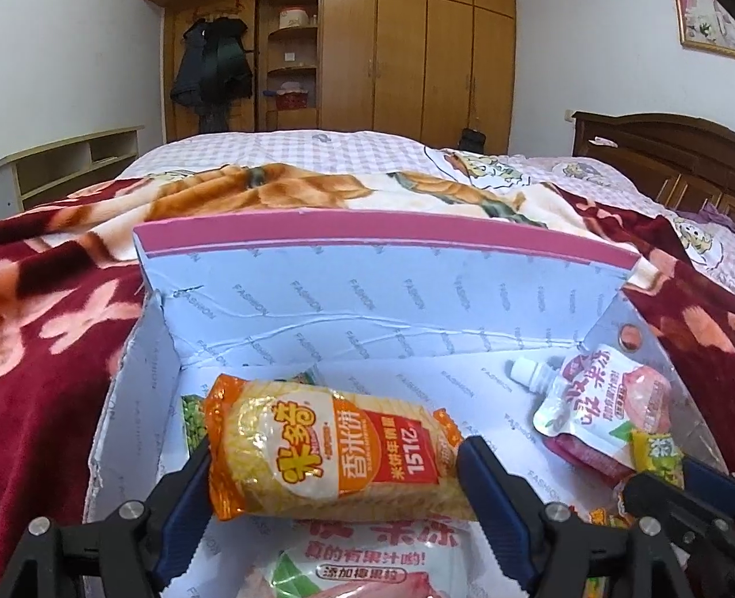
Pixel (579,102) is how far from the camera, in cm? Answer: 177.3
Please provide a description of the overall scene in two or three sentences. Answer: A pale cardboard box with a pink upper edge rests on a bed covered with a patterned red and cream blanket, and it contains several packaged snacks, including a rice cracker pack and pouches with pink and white labels. Black robotic gripper parts are visible in the foreground. Behind the bed stand wooden wardrobes, with dark clothing hanging to the left.
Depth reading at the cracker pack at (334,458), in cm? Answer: 9.1
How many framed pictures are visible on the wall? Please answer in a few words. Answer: One framed picture.
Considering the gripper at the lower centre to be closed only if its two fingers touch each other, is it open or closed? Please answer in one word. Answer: Open
